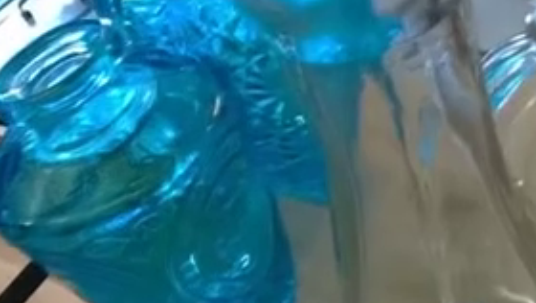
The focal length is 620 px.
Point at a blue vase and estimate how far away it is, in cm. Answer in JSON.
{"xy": [123, 192], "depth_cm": 13.8}
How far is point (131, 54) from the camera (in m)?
0.152
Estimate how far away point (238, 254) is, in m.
0.166
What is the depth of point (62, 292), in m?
0.207
